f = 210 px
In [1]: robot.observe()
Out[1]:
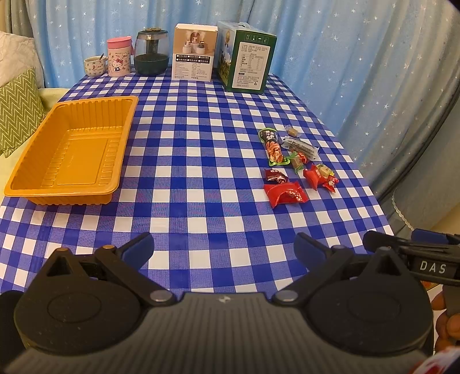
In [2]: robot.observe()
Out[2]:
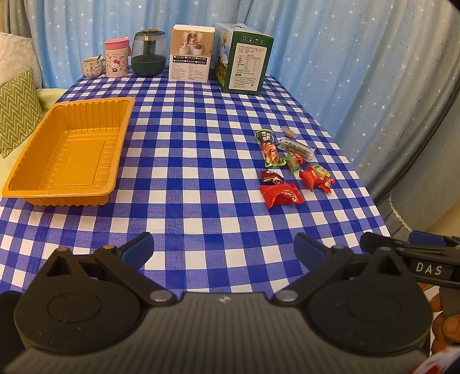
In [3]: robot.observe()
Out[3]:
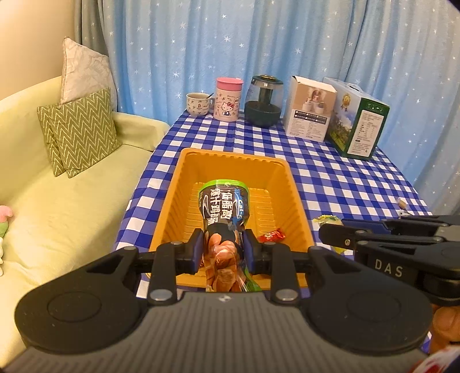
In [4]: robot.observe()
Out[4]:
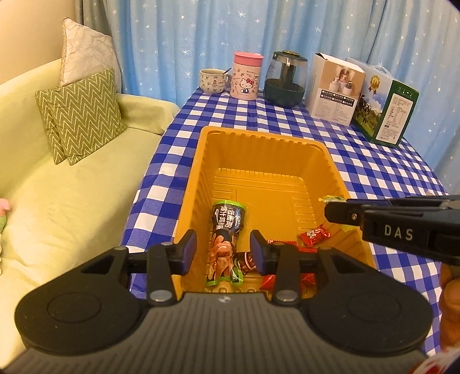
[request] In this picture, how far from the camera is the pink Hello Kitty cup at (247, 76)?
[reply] about 22.7 inches
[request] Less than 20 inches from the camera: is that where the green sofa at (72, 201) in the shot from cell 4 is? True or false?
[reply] false
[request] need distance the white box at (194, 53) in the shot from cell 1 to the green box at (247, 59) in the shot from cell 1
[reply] about 6.9 inches
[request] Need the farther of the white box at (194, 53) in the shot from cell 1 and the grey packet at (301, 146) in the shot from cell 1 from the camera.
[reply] the white box
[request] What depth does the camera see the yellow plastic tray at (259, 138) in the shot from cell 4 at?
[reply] about 13.5 inches
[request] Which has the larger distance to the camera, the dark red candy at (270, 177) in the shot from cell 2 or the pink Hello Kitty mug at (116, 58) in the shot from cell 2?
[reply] the pink Hello Kitty mug
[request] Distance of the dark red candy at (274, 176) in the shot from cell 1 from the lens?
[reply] about 15.5 inches
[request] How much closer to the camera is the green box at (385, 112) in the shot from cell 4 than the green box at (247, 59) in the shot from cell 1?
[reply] 4.5 inches
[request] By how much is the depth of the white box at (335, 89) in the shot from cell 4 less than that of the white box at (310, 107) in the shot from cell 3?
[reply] 3.8 inches
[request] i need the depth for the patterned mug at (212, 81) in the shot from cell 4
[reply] about 23.5 inches
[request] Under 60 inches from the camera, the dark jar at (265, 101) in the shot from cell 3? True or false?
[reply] true
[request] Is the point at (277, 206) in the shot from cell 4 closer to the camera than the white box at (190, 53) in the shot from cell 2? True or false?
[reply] true
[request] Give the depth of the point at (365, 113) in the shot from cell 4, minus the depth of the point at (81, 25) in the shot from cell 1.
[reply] -6.9 inches
